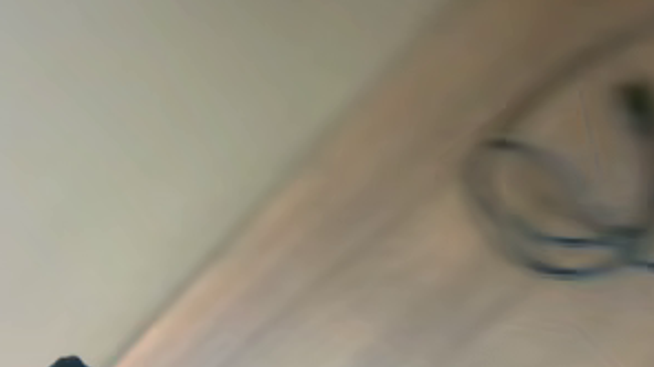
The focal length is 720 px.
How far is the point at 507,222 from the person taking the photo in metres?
0.515

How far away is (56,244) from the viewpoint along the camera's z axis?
0.620 meters

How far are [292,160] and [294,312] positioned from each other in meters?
0.141

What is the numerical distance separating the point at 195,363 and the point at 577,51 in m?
0.428

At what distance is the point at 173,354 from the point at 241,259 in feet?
0.361

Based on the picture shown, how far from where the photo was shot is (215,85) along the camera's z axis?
581mm

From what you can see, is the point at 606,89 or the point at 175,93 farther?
the point at 175,93

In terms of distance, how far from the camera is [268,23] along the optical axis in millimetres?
561

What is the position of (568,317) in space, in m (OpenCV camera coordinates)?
(0.162, 0.089, 0.465)

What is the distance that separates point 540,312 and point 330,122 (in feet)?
0.890

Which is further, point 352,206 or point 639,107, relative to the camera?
point 352,206

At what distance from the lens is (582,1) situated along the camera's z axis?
0.530 m

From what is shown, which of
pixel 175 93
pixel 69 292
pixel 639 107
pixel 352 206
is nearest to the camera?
pixel 639 107

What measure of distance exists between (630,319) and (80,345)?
1.658 feet

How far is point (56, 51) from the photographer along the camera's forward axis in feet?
1.663

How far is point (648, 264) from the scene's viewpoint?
44.0 centimetres

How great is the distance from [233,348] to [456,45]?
0.326m

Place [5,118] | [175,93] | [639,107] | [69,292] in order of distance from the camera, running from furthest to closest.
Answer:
[69,292] > [175,93] > [5,118] > [639,107]

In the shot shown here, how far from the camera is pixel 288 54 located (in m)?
0.589

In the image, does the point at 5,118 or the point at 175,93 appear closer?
the point at 5,118

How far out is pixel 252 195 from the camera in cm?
68.0

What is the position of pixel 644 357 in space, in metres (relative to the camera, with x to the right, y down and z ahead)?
(0.197, 0.108, 0.426)

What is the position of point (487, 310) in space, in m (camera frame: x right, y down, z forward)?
(0.115, 0.090, 0.503)
